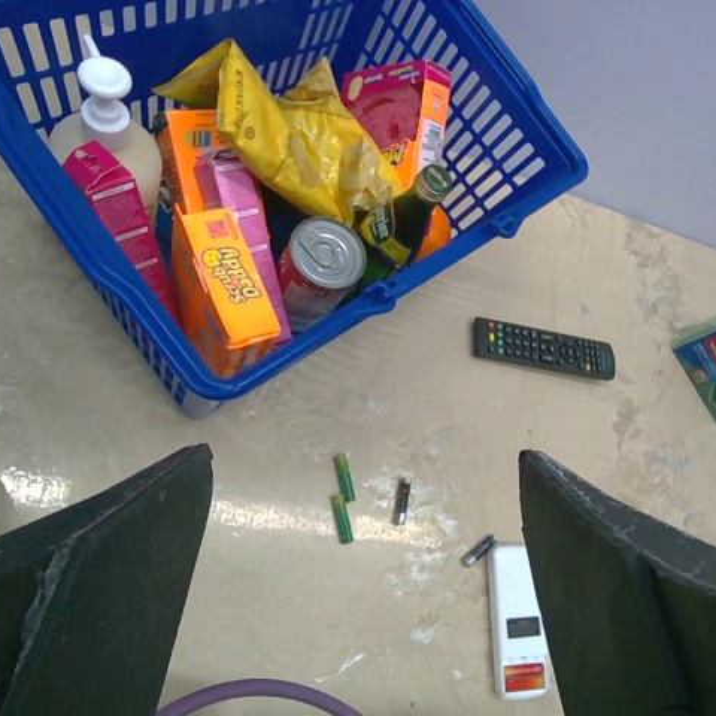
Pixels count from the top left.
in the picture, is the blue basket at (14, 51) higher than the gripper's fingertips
Yes.

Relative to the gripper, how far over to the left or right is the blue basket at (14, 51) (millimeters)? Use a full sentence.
Measured sideways from the fingers, the position of the blue basket at (14, 51) is 242 millimeters to the left.

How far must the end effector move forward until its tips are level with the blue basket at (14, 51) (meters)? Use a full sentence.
The blue basket at (14, 51) lies ahead of the gripper tips, along the gripper axis, by 0.327 meters.

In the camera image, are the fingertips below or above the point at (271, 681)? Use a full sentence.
In the camera image, the fingertips are above the point at (271, 681).

